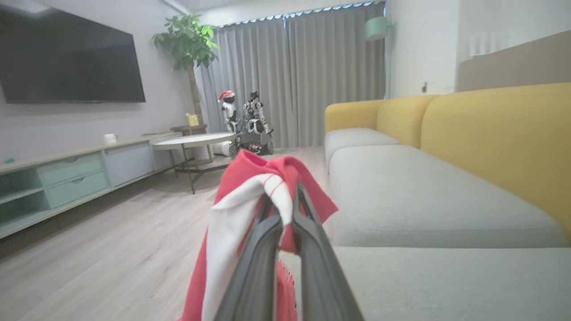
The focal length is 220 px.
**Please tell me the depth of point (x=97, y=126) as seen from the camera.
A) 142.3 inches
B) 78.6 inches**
B) 78.6 inches

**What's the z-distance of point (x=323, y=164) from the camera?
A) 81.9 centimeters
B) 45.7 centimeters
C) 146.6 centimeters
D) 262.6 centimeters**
D) 262.6 centimeters

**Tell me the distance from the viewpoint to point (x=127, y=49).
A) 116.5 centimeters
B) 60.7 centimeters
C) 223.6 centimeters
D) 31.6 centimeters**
C) 223.6 centimeters

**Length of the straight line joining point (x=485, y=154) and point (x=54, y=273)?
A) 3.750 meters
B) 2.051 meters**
B) 2.051 meters

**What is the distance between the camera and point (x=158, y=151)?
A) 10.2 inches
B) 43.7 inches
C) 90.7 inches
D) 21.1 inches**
C) 90.7 inches

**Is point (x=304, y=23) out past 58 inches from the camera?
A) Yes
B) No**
A) Yes

